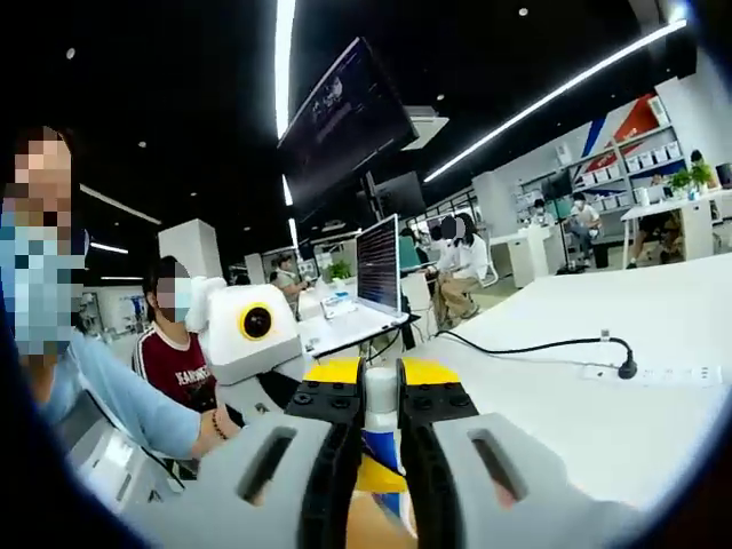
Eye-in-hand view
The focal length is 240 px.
**Question:** How much distance separates the camera from the spot at (359, 61)? Report lengths in cm. Answer in a sentence.
**Answer:** The spot at (359, 61) sits about 55.6 cm away.

**Question:** Could you check which is nearer to the camera, the spot at (419, 113) or the spot at (483, 320)? Tell me briefly.
**Answer:** The spot at (483, 320), I think.

**Question:** Does the camera see the spot at (339, 172) from a shorter distance than the spot at (557, 232)? (Y/N)
**Answer:** Y

**Question:** Is the spot at (268, 142) nearer to the point the photo was taken from than the spot at (482, 363)? (Y/N)
**Answer:** N

**Question:** I'm wondering how far the spot at (268, 142) is from the spot at (339, 172). Report lengths in cm. Tell me briefly.
**Answer:** About 282.4 cm apart.

